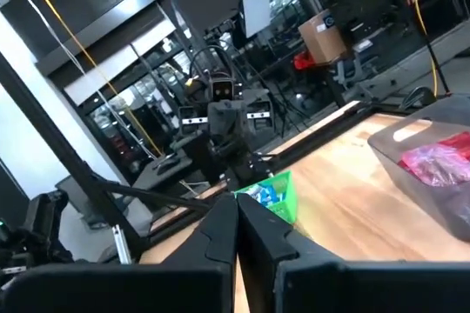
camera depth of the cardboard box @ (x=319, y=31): 2.21 metres
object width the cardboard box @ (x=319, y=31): 0.28 metres
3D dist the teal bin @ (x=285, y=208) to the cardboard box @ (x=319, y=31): 2.16 metres
